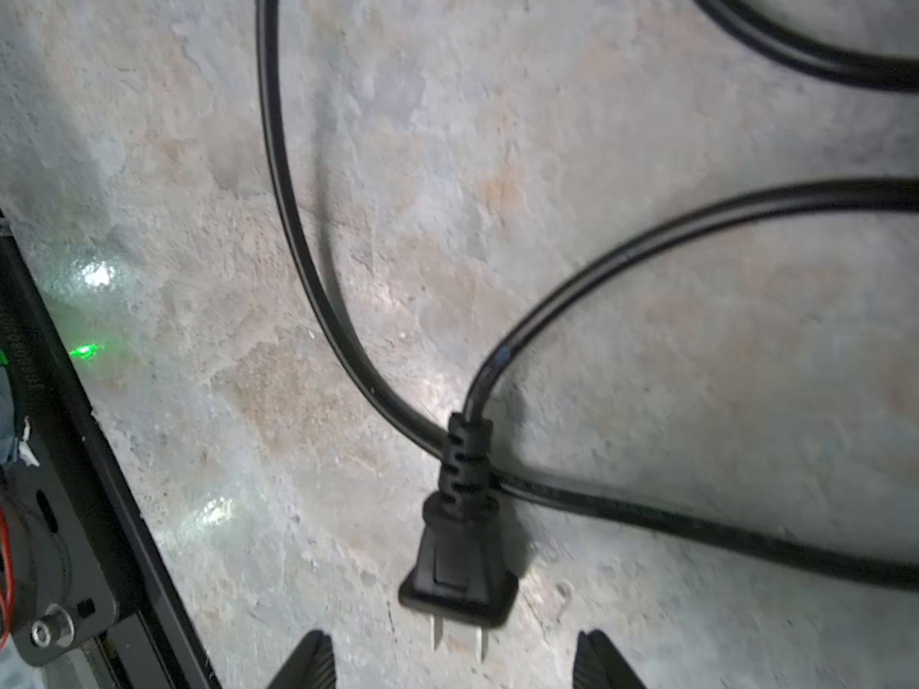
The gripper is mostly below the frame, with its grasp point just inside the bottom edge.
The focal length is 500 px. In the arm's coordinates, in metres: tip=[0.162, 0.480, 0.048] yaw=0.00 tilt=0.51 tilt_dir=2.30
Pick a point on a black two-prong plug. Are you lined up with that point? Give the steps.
Black two-prong plug: pixel (462, 587)
Where the gripper would land: (483, 596)
Offset right in the picture: about -0.005 m
Offset up in the picture: about 0.001 m
Picture right, in the arm's axes = (cos(yaw), sin(yaw)) = (cos(0.00), sin(0.00)) = (1.000, 0.000)
Picture up, in the arm's axes = (-sin(yaw), cos(yaw)) = (0.000, 1.000)
Move = offset right * picture right + offset up * picture up = -0.005 * (1.000, 0.000) + 0.001 * (0.000, 1.000) = (-0.005, 0.001) m
New position = tip + move = (0.162, 0.480) + (-0.005, 0.001) = (0.157, 0.481) m
Length of the move = sqrt((-0.005)^2 + 0.001^2) = 0.005 m
Lined up (within 0.02 m)? 0.005 < 0.02, so yes
